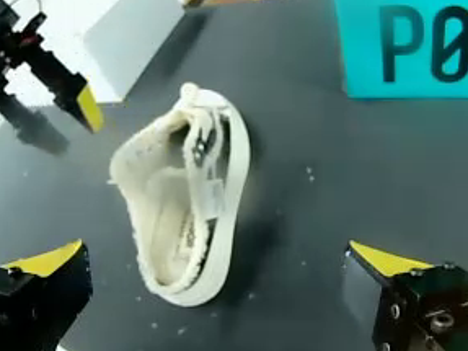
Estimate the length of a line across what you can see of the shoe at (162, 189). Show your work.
True size: about 12.6 cm
Opposite edges: (112, 180), (239, 205)
Apparent size = sqrt((239 - 112)^2 + (205 - 180)^2) = 129 px
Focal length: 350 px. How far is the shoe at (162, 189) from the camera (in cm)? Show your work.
Depth = focal length * true size / apparent size = 350 * 12.6 / 129 = 34.2 cm
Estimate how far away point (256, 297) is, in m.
0.28
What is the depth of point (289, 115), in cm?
42.8
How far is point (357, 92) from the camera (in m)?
0.40
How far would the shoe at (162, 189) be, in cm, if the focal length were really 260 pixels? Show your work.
Depth = focal length * true size / apparent size = 260 * 12.6 / 129 = 25.4 cm
